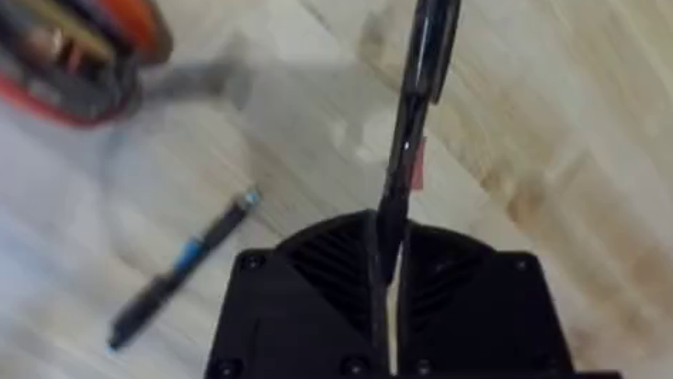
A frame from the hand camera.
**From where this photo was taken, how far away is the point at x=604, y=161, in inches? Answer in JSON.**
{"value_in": 17.1}

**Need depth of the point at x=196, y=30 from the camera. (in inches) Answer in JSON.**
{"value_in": 13.5}

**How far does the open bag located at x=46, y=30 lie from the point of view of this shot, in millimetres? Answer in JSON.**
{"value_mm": 297}

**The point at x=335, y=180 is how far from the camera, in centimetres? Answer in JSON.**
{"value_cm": 38.3}

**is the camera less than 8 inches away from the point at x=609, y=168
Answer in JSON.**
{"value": false}

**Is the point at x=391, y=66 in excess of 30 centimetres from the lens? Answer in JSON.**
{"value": true}

